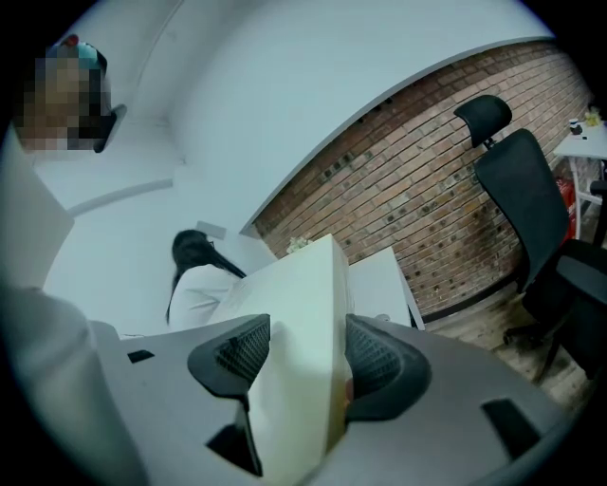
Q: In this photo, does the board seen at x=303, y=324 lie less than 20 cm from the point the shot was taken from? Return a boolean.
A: true
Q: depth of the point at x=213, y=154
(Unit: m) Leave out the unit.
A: 0.872
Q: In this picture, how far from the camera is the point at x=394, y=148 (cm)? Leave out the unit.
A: 60.2
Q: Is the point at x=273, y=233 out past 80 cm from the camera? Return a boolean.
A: true
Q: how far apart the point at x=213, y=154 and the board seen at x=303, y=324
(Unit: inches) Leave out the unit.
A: 49.4
